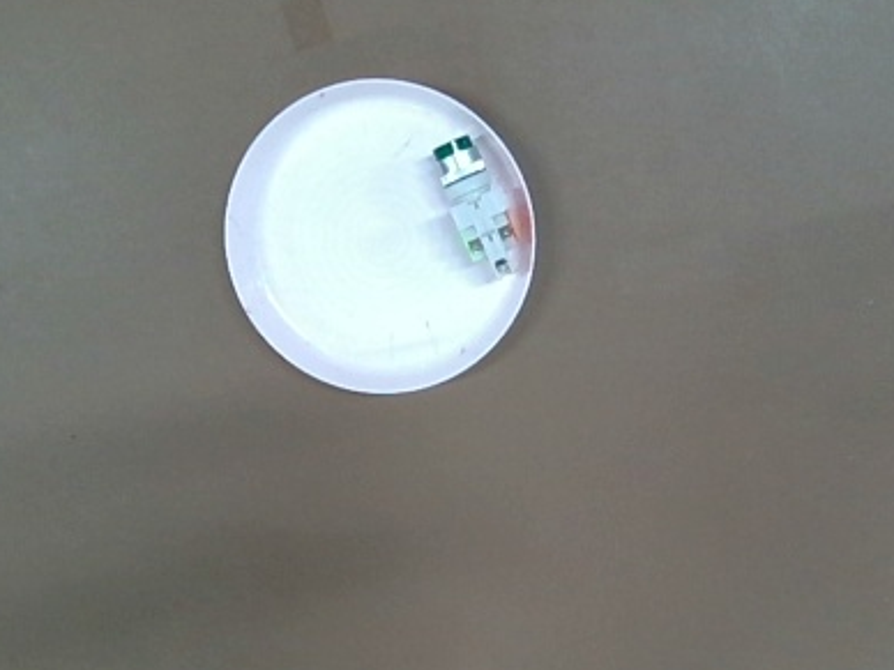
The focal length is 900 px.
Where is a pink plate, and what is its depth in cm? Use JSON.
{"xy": [332, 261], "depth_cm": 54.9}
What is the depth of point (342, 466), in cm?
57.9
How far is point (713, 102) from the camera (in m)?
0.527
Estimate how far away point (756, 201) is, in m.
0.539
